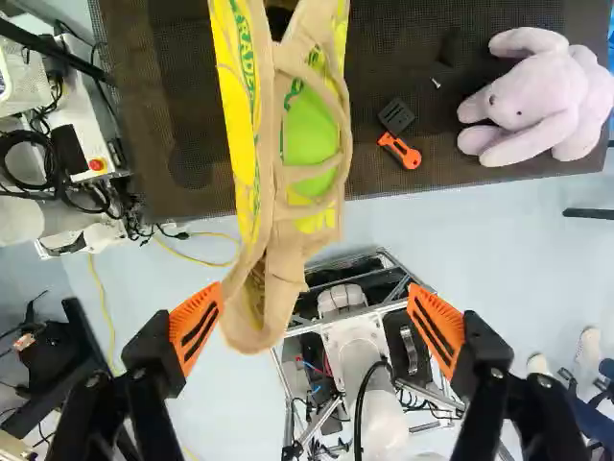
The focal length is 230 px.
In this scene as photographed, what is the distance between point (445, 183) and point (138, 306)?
1.601 metres

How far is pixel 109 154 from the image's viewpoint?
599 millimetres

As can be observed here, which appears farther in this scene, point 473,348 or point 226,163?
point 226,163

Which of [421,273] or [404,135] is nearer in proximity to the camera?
[404,135]

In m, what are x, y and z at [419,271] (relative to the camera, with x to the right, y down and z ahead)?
(0.588, 0.181, 1.268)

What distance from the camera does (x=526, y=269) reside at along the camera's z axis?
127.9cm

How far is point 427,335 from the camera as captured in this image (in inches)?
5.85

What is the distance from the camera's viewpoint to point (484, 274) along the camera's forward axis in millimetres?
1279

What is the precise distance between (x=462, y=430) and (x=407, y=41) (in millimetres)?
613

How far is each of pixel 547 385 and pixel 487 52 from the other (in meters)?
0.635

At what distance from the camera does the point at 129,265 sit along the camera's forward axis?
1234 mm

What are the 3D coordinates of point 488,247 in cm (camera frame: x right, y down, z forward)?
(96.2, 4.7, 124.3)

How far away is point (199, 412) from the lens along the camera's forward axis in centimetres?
146.4

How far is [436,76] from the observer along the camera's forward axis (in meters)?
0.470

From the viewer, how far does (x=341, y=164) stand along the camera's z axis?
445 mm

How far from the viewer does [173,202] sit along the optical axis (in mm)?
510

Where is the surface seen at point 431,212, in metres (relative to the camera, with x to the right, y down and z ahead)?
(0.614, -0.138, 1.193)

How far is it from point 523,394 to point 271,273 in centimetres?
25.1

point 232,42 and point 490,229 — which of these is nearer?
point 232,42

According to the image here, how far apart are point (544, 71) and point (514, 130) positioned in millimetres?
90

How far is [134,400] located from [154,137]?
1.780 ft

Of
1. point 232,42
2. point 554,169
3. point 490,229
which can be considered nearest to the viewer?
point 232,42

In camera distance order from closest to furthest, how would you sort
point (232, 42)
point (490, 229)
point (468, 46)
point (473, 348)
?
point (473, 348) < point (232, 42) < point (468, 46) < point (490, 229)
